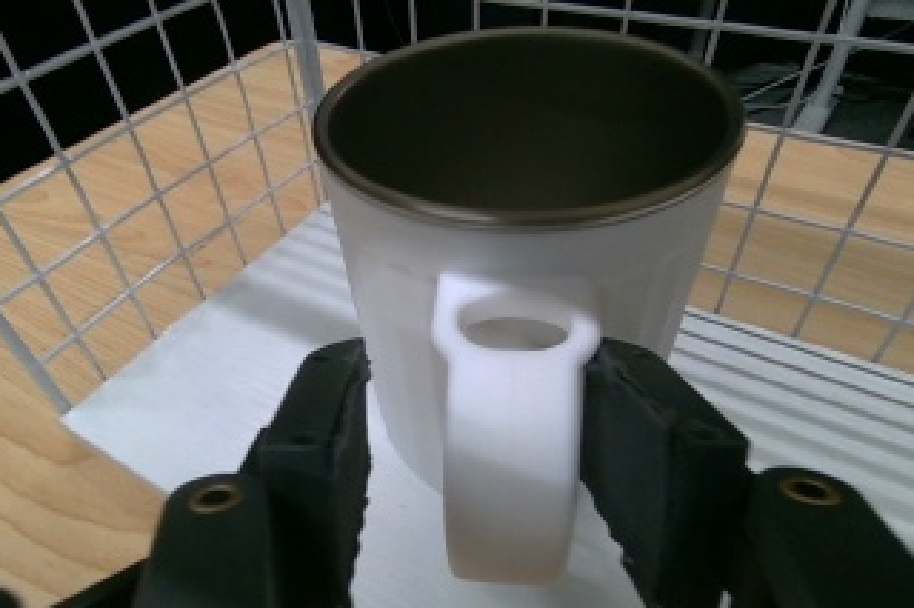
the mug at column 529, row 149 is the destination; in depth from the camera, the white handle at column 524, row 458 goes farther
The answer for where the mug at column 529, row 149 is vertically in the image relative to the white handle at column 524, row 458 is up.
